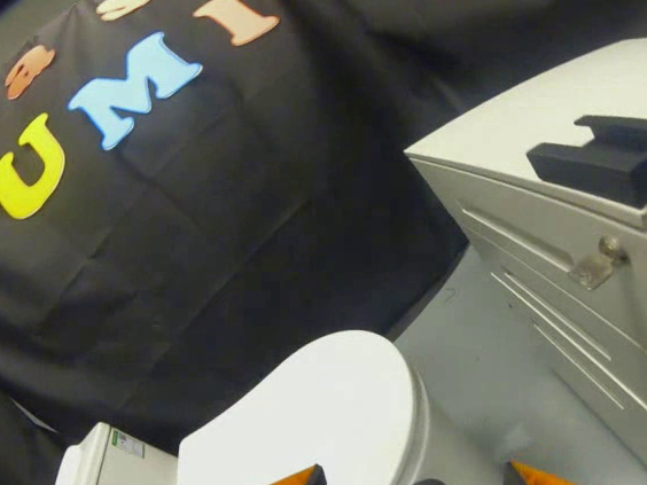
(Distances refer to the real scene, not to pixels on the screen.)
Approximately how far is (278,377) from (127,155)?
0.879m

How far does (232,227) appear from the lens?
1.050 metres

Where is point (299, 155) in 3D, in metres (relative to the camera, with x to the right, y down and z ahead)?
(-0.078, -0.290, 1.071)

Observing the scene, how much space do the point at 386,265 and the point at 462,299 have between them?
0.276m

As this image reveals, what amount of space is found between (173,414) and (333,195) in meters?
0.952

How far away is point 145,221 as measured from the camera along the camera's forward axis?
1.001 m

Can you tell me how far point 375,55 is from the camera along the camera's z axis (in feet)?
3.319

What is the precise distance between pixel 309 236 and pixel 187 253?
35.7 centimetres

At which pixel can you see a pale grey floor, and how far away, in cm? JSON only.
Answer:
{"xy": [500, 391], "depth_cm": 68.8}

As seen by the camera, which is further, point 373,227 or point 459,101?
point 373,227

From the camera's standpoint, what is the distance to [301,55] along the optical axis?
1.027 metres

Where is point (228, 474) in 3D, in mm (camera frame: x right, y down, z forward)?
(-138, 309, 371)

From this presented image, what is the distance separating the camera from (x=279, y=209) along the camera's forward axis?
3.521 feet

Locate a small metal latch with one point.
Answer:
[601,264]

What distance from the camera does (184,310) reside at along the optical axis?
104.8 centimetres

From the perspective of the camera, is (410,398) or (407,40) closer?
(410,398)

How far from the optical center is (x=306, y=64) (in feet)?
3.397

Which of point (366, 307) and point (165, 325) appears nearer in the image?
point (165, 325)

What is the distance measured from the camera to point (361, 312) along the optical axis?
3.864 ft
